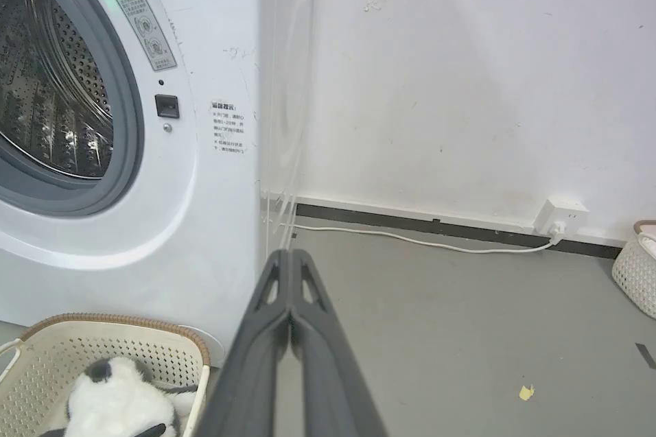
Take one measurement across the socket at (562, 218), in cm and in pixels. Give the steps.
Real span ~ 11.7 cm
Endpoints: (538, 214), (586, 222)
Span in the image = sqrt((586 - 538)**2 + (222 - 214)**2) = 49 px
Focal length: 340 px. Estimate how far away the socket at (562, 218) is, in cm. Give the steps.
Depth = focal length * real span / span in the image = 340 * 11.7 / 49 = 81.2 cm
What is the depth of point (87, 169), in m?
0.581
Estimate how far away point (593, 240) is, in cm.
87.9
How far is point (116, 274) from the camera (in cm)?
48.0
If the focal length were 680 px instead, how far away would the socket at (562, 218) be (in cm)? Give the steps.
Depth = focal length * real span / span in the image = 680 * 11.7 / 49 = 162.4 cm
